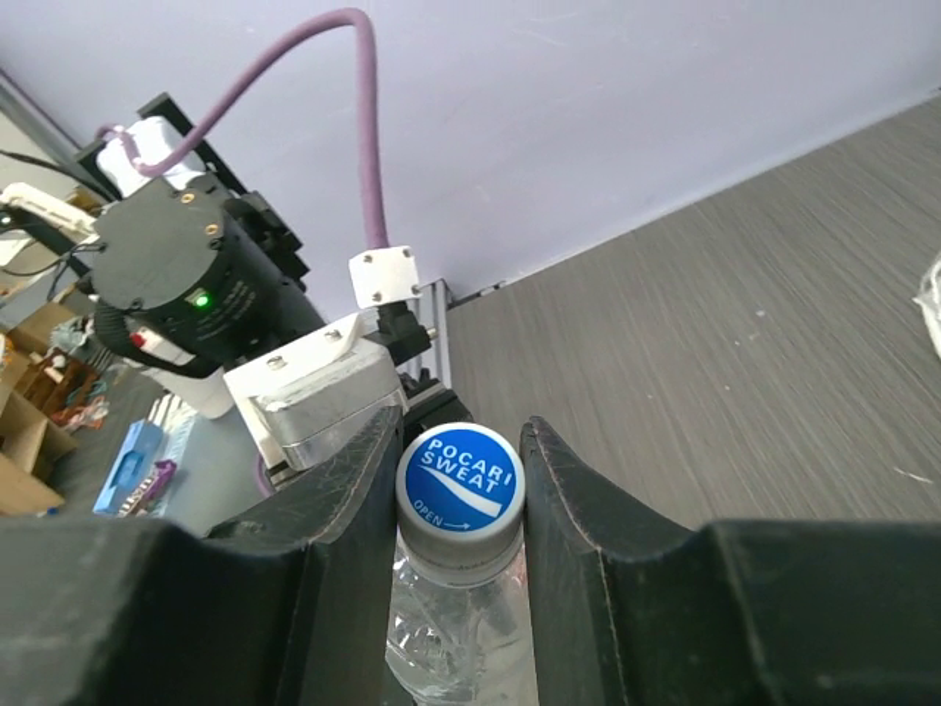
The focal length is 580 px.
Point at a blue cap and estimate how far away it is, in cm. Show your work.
Position in the image: (459, 481)
Endpoints: (460, 422), (460, 584)
Size in the image = 584 − 422 = 162 px
True size ≈ 3.6 cm
Depth = focal length × true size / size in the image = 580 × 3.6 / 162 = 12.9 cm
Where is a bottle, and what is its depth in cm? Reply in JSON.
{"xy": [443, 508], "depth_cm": 12.1}
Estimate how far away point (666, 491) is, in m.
0.507
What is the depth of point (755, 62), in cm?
69.1
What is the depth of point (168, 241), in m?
0.218
